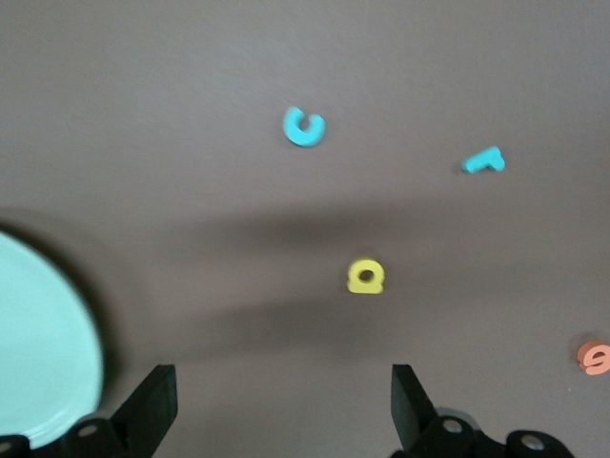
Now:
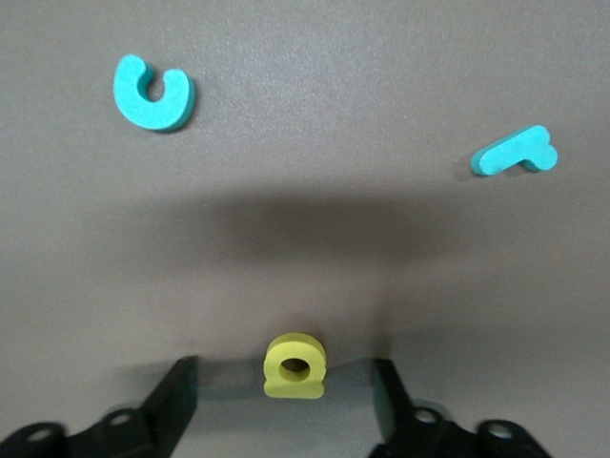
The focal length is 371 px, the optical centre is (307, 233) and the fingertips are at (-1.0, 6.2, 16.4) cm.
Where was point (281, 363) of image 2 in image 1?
[358, 272]
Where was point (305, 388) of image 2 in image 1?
[372, 287]
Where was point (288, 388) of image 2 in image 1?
[362, 287]
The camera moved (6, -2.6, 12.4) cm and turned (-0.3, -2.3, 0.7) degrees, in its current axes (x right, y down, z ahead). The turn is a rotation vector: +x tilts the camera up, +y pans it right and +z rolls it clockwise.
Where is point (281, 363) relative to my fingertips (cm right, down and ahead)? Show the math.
Same point in image 1: (358, 272)
Lens distortion: small
With the camera's turn undone = (358, 272) rotated by (0.3, 2.3, -0.7) degrees = (374, 270)
Disparity in x = 374 − 281 = 93 px
Pixels from centre = 374 − 307 = 67 px
Depth = (focal length × move right − pixels from centre × move ahead) ÷ disparity = (371 × 6 − 67 × 12.4) ÷ 93 = (2226 − 830.8) ÷ 93 = 1395.2 ÷ 93 = 15.0 cm
Right of the camera = (x − centre x) × depth ÷ focal length = (281 − 307) × 15.0 ÷ 371 = -1.1 cm
Down from the camera = (y − centre y) × depth ÷ focal length = (363 − 233) × 15.0 ÷ 371 = 5.3 cm
Offset = (right, down, depth) − fingertips = (-1.1, 5.3, 15.0) − (-1.0, 6.2, 16.4) = (-0.1, -0.9, -1.4) cm
Between the fingers? maybe
